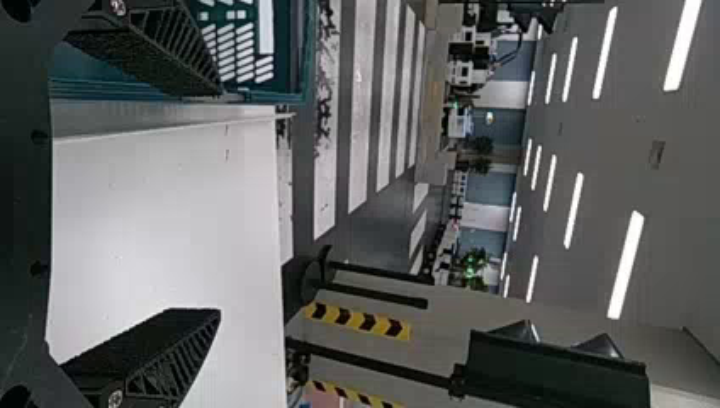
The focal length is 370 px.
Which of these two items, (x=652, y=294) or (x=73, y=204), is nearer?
(x=73, y=204)

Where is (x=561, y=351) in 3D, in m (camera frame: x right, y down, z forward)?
(0.887, 0.657, 1.613)

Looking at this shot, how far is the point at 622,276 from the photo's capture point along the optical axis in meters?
3.76

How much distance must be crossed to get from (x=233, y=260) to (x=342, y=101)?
2.52 metres

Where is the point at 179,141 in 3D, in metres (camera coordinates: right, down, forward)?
(-0.229, -0.076, 0.464)

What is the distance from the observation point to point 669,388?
205.9cm

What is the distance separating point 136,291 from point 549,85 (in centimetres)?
1091.6

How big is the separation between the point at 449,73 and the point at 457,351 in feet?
24.11

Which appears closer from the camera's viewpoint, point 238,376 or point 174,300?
point 174,300

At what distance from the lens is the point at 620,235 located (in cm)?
397.2

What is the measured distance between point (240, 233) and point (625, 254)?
4.31m

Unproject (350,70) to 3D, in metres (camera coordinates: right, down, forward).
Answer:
(-0.078, -1.084, 3.026)

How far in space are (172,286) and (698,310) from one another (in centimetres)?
339.4

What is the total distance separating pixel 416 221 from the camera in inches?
298.68

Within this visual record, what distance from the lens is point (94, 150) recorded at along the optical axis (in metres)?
0.36

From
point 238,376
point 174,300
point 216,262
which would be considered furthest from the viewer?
point 238,376

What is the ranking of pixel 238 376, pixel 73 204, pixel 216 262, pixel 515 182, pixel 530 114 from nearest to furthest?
pixel 73 204 < pixel 216 262 < pixel 238 376 < pixel 530 114 < pixel 515 182

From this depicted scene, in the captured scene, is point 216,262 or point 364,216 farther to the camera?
point 364,216

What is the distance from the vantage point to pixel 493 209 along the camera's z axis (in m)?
14.20

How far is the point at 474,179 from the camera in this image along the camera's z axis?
14310mm

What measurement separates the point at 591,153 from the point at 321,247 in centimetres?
455.2

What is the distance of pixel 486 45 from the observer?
8.79 m

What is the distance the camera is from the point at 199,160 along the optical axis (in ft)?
1.64
